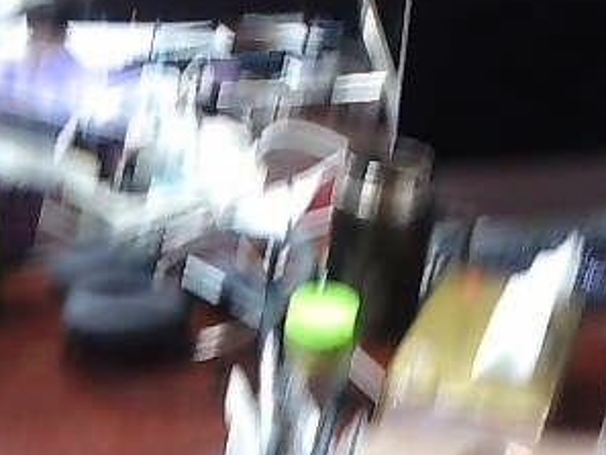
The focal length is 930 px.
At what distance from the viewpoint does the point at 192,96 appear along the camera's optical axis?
1.173 metres

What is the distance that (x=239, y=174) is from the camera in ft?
3.349

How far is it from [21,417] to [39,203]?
0.262m

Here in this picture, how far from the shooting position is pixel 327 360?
0.650 meters

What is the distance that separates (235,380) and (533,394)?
0.237 m

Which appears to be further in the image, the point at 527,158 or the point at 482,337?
the point at 527,158

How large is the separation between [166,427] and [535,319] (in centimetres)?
26.5

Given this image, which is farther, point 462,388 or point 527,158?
point 527,158

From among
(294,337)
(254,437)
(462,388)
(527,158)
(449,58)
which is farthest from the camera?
(527,158)

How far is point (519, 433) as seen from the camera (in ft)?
1.803

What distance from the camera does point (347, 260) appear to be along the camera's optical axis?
74.3 centimetres

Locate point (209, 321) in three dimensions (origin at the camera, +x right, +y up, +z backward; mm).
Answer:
(-79, -79, -780)

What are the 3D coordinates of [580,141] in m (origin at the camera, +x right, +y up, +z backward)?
(0.253, 0.078, -0.844)

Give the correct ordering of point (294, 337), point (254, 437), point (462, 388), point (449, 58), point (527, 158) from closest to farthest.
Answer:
point (254, 437), point (462, 388), point (294, 337), point (449, 58), point (527, 158)

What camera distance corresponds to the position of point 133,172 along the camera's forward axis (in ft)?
3.124

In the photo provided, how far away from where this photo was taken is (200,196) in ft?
3.138

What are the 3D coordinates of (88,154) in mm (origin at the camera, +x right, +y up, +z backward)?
(-226, 78, -984)

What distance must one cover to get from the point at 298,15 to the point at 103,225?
0.492 meters

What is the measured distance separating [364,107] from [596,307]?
0.556 metres

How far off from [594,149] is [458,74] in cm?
17.2

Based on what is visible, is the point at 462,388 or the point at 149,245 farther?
the point at 149,245

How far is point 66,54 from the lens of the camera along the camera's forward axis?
1209mm

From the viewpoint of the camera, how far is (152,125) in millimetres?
979
